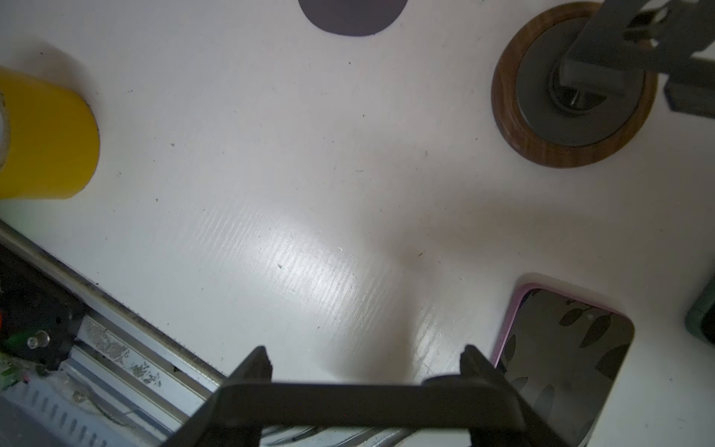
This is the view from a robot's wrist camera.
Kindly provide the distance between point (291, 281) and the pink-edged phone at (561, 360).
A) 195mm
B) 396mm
A
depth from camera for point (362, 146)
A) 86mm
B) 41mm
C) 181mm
C
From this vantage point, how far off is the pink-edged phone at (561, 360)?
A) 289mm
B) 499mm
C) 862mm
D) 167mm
D
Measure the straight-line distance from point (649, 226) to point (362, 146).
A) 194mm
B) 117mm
A
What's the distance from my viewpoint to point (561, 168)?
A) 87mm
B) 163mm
B
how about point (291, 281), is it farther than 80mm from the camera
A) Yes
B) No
A
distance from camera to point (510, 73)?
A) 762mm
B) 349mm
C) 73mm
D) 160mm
D
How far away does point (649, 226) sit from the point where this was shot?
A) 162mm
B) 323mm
A
